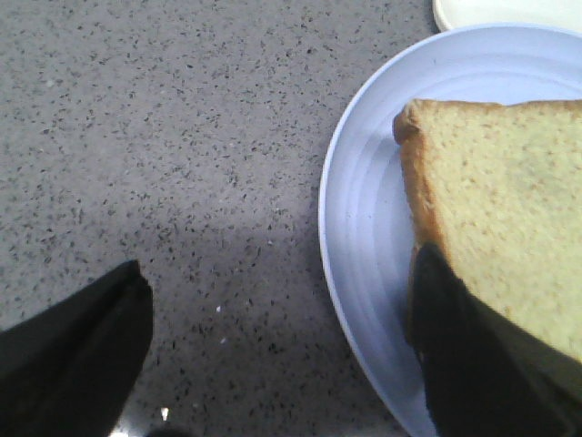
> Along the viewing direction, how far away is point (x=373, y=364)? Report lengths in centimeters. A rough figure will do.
17 centimeters
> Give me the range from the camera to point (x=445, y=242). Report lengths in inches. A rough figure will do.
6 inches
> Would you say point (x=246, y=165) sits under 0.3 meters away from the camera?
yep
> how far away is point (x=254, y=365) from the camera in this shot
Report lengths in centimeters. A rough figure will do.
19 centimeters
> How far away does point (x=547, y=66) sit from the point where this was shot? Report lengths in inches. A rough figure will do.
10 inches
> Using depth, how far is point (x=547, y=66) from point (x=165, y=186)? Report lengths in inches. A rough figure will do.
9 inches
